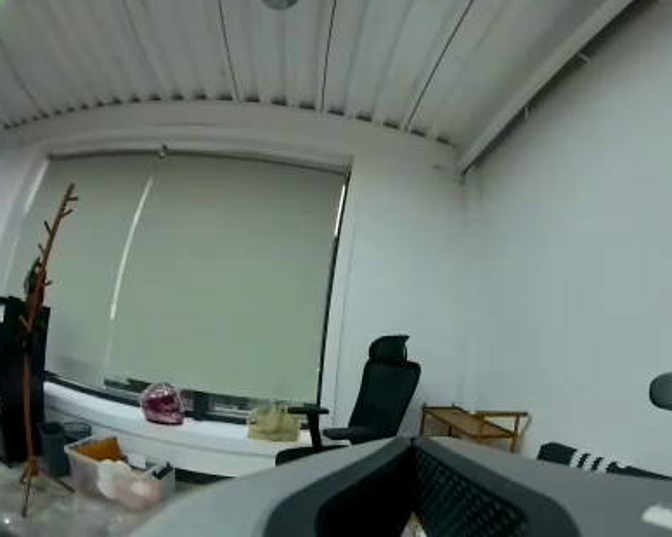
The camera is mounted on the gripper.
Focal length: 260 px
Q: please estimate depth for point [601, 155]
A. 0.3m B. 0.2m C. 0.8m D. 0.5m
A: C.
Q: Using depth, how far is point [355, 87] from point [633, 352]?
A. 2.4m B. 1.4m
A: A.
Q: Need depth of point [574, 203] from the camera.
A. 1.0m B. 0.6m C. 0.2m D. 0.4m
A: A.
